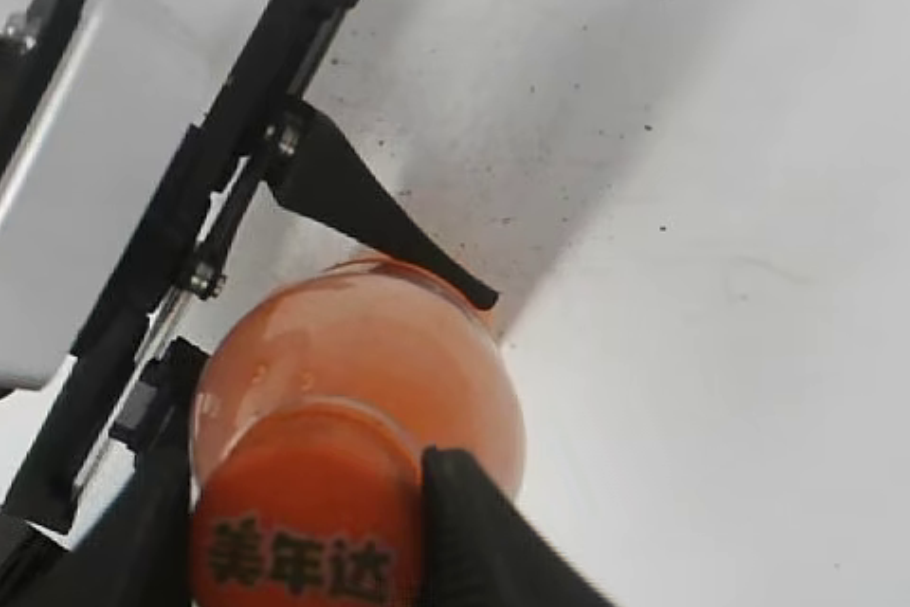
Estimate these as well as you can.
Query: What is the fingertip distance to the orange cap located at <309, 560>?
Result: 0.5 in
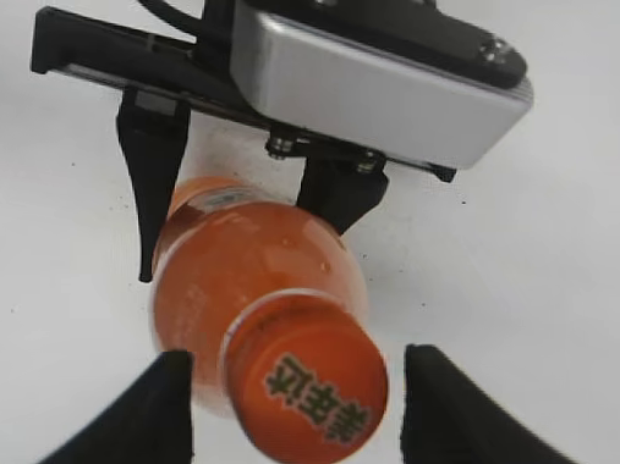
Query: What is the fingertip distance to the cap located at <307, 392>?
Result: 0.6 in
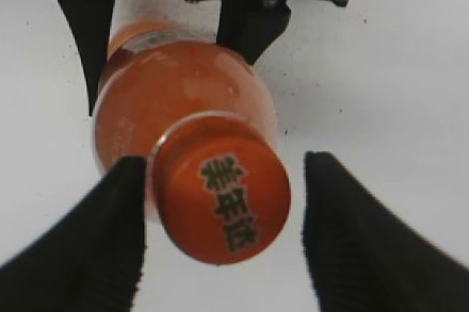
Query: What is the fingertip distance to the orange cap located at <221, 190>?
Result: 0.4 in
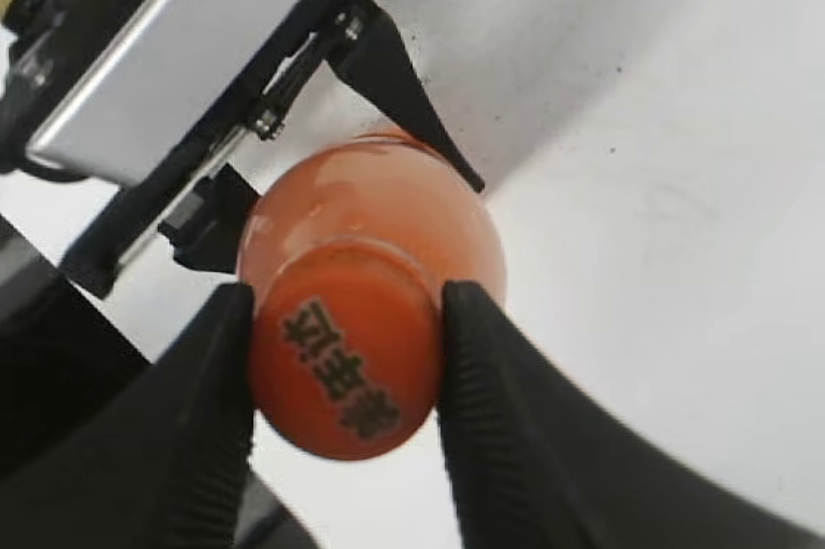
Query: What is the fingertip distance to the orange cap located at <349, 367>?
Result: 0.7 in
